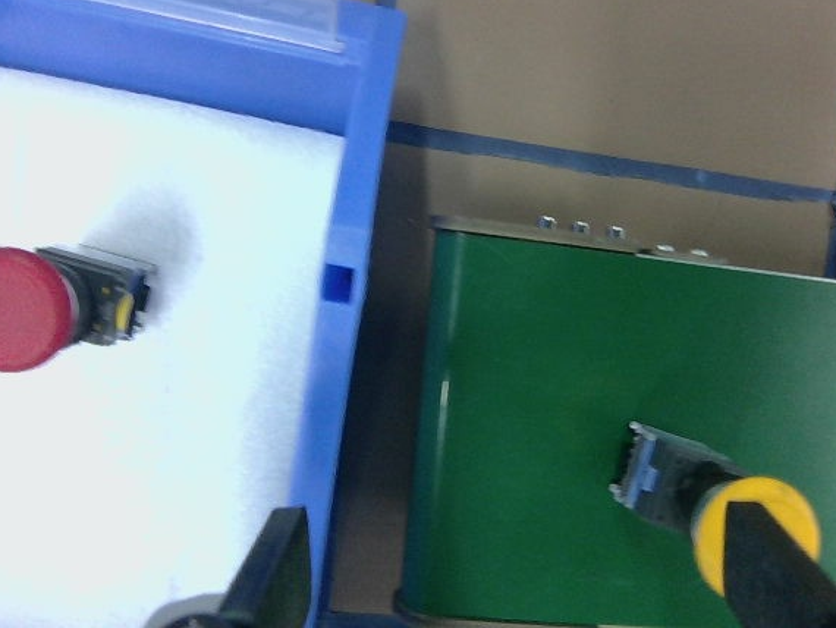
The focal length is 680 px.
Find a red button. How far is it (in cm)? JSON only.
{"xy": [30, 305], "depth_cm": 20.5}
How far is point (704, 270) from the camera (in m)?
0.27
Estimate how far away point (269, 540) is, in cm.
12.9
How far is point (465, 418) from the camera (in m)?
0.26
